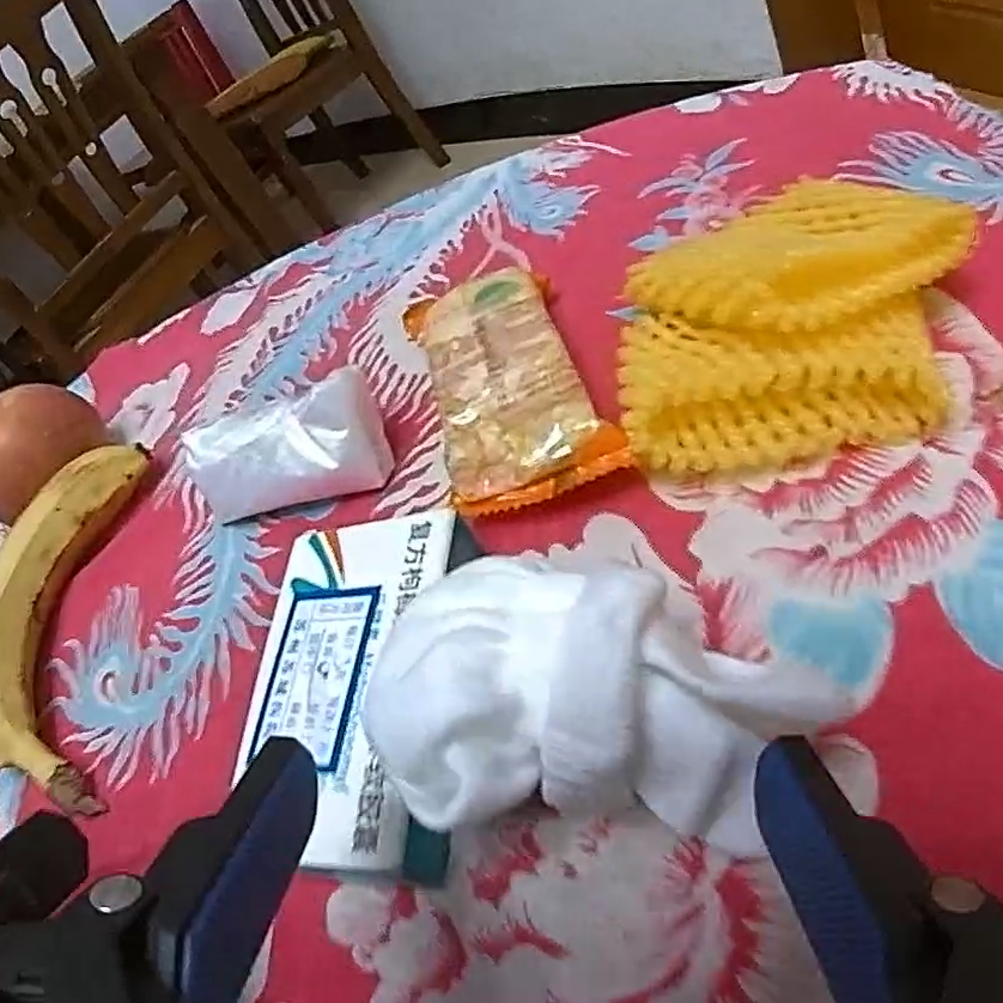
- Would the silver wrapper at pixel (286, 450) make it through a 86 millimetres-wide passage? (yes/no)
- yes
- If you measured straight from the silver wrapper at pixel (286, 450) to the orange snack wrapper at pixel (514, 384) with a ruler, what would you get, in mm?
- 73 millimetres
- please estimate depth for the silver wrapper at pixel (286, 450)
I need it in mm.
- 214 millimetres, roughly.
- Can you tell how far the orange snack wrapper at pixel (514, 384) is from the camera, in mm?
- 195 millimetres, roughly.
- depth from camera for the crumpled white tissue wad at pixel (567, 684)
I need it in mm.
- It's roughly 116 millimetres from the lens.
